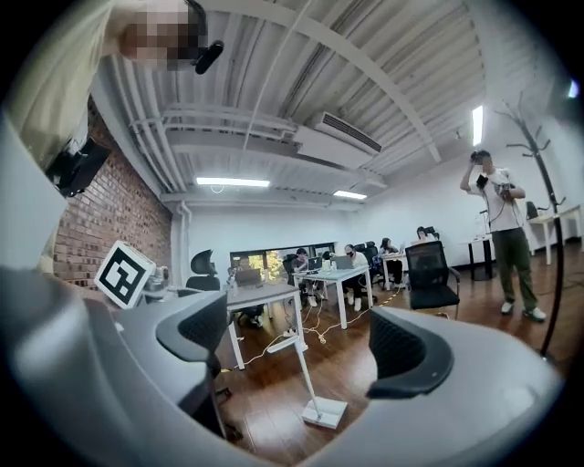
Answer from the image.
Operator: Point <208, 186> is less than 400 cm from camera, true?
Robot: Yes
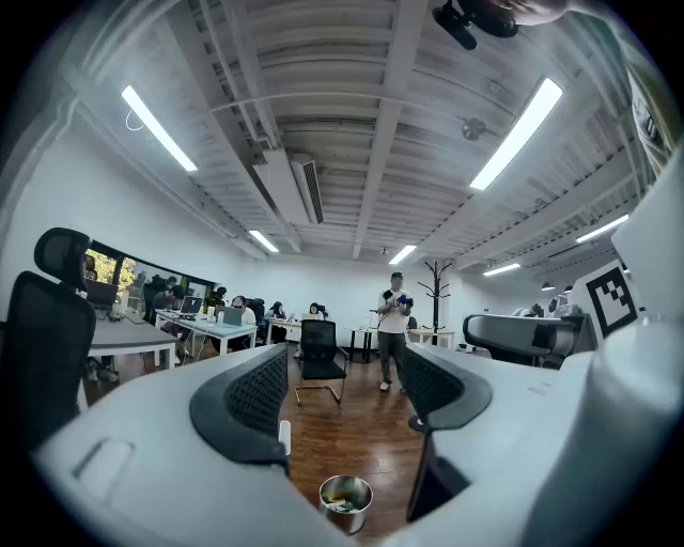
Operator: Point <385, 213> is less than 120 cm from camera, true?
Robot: No
